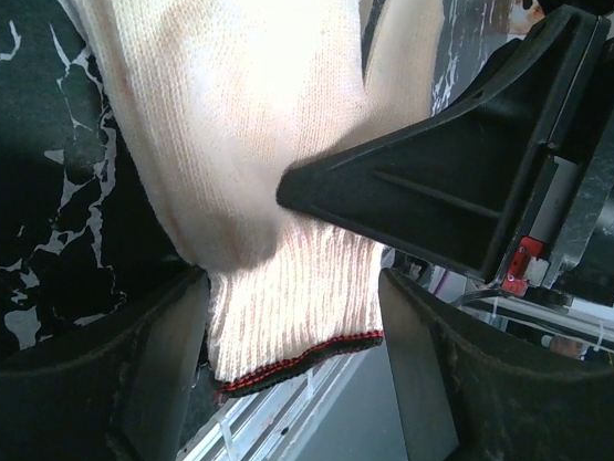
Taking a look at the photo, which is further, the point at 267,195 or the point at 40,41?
the point at 267,195

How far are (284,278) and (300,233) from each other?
1.8cm

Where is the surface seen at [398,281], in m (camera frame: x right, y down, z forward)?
(0.026, 0.015, 0.126)

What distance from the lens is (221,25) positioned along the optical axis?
0.114m

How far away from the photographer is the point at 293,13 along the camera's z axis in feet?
0.459

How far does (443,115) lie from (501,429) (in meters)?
0.123

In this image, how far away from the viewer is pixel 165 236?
0.436 feet

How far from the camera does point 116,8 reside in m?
0.092

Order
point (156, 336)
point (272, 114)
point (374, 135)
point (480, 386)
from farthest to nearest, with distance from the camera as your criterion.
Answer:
1. point (374, 135)
2. point (272, 114)
3. point (156, 336)
4. point (480, 386)

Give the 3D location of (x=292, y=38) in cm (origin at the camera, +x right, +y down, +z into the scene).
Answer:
(-0.5, -6.4, 14.3)

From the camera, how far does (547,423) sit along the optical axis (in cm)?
5.4

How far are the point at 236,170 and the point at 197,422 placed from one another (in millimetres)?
107

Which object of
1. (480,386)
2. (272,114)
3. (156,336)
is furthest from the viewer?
(272,114)

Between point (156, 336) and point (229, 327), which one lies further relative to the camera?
point (229, 327)

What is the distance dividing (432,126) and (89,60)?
0.378 ft

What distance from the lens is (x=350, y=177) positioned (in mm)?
164

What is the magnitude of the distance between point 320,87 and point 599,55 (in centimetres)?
9.6

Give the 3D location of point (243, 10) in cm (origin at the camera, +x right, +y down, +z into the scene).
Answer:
(-1.8, -6.3, 12.1)

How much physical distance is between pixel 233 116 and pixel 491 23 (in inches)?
16.61

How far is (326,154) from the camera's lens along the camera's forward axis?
16.8cm

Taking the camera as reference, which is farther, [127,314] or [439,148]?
[439,148]

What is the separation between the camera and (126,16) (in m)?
0.093

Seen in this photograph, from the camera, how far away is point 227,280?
0.144 metres
